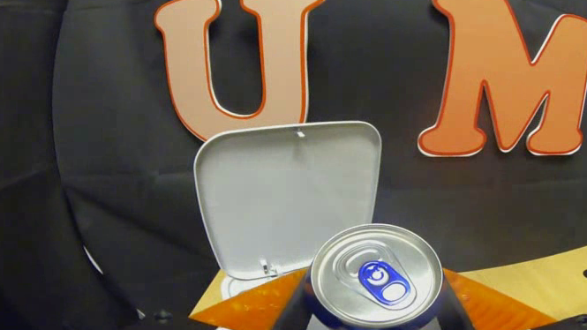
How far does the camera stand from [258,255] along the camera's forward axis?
32.3 cm

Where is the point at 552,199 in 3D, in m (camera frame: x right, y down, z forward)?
(0.568, 0.108, 0.437)

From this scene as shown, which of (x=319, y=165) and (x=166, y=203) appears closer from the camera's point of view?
(x=319, y=165)

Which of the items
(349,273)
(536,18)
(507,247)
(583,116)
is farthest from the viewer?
(507,247)

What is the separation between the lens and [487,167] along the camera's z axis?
42.8 cm

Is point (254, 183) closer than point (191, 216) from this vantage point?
Yes

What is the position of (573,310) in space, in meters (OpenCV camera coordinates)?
(0.595, 0.425, 0.322)

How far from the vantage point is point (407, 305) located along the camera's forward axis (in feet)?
0.337

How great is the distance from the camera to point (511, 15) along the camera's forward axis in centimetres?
28.7

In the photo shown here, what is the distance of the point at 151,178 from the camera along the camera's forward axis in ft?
1.820

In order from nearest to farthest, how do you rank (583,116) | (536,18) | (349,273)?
(349,273), (536,18), (583,116)

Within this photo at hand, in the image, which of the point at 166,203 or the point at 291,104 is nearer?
the point at 291,104

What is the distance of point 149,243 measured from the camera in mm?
655

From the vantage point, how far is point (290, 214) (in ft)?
1.056

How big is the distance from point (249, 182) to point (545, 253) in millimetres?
828

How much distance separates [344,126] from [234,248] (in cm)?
19.8

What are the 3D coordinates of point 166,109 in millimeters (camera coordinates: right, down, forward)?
(-253, -112, 505)

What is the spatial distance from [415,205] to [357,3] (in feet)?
1.371

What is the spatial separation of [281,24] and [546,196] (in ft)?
2.179

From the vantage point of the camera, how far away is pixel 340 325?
0.107 meters

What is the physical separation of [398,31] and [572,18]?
35.4cm

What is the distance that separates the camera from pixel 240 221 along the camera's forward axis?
298 millimetres

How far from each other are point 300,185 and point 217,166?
0.096 meters
